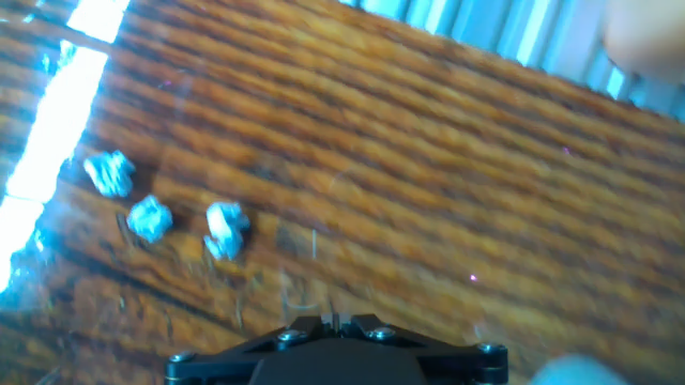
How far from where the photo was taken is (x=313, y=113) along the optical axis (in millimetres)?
326

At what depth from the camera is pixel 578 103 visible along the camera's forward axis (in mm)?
317

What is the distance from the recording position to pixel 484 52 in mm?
319

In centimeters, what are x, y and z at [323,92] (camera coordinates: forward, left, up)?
(32.5, 1.5, 6.4)

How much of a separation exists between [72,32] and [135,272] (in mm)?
170

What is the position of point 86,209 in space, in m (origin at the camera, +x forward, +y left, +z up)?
(0.335, 0.179, -0.014)

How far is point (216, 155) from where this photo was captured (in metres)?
0.330

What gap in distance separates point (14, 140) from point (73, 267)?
0.320 feet

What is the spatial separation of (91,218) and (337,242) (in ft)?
0.561

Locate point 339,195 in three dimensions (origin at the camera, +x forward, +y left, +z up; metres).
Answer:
(0.326, 0.004, -0.005)

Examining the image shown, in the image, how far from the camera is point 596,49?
316 millimetres

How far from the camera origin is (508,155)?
1.050 ft

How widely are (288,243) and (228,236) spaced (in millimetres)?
42

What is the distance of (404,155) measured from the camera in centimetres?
32.3

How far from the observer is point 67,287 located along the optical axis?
0.338 meters

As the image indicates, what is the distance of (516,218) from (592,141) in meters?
0.070

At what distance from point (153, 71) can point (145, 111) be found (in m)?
0.028

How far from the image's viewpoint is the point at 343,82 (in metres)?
0.324
